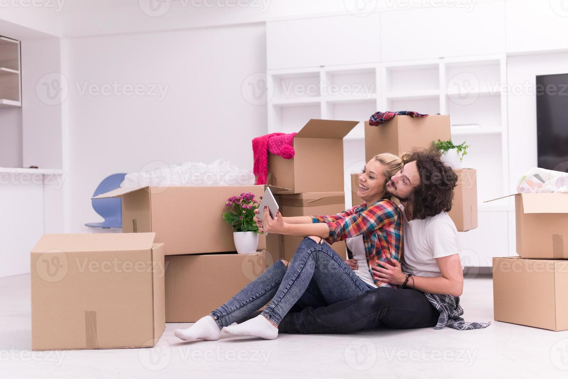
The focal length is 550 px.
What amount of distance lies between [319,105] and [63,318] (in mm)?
2827

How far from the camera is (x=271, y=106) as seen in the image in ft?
14.1

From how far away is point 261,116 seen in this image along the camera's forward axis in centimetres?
447

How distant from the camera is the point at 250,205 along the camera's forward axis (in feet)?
7.98

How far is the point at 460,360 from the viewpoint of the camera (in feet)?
5.75

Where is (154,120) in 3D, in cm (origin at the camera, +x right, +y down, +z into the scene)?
(-112, -60, 475)

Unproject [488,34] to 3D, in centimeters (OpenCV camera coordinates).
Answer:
(144, -108, 385)

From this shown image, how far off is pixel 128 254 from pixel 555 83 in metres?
3.25

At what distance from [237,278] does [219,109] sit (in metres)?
2.45

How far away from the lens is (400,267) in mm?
2049

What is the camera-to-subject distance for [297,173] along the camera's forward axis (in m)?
2.74

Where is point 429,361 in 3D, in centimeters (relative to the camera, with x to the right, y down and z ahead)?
(46, 55, 174)

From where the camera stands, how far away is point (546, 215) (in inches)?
86.7

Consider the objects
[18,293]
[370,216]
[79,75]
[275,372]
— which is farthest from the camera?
[79,75]

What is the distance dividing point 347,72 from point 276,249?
190 centimetres

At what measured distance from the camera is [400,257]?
2.13 metres

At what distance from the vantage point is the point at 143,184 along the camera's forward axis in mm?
2414

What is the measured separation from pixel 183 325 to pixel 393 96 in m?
2.42

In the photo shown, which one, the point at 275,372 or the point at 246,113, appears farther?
the point at 246,113

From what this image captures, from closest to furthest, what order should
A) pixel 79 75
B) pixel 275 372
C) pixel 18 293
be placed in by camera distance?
pixel 275 372, pixel 18 293, pixel 79 75

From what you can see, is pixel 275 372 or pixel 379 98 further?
pixel 379 98

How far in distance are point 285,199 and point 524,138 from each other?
6.72 feet

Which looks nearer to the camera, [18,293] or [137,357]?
[137,357]
